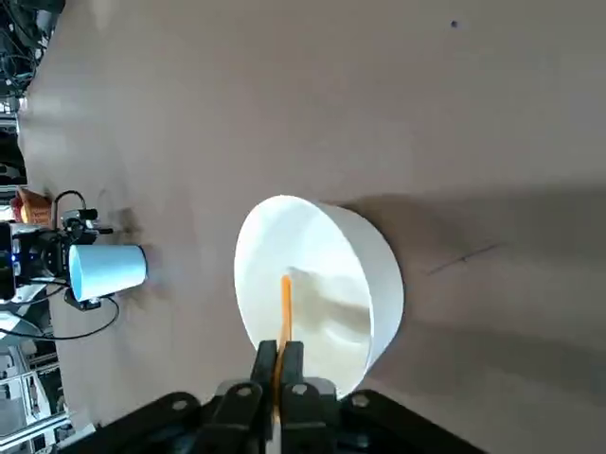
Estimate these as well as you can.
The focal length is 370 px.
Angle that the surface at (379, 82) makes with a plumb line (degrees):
90°
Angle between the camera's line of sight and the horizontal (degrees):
42°
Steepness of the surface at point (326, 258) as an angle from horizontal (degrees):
6°
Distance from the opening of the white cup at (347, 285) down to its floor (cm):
3.3 cm
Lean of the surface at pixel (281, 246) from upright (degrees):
46°
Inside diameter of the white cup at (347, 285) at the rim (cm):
10.5 cm
